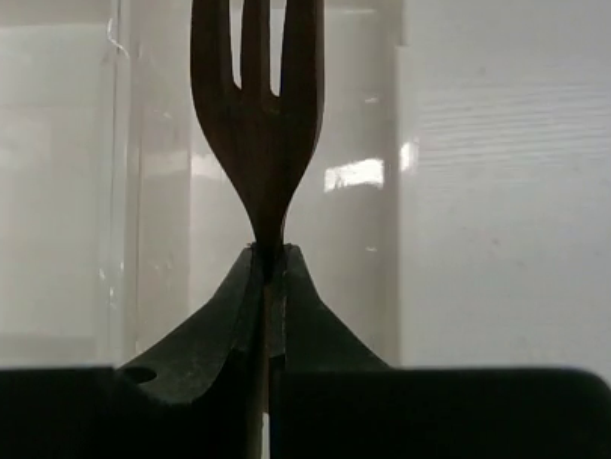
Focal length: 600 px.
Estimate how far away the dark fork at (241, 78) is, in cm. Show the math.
Physical size ≈ 3.0 cm
Edge pixels: (192, 78), (322, 78)
Size in pixels = 322 - 192 = 130 px
Depth = focal length * physical size / size in pixels = 600 * 3.0 / 130 = 13.8 cm
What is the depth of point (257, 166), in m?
0.135
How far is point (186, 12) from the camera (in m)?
0.380
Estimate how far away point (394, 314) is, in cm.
35.6
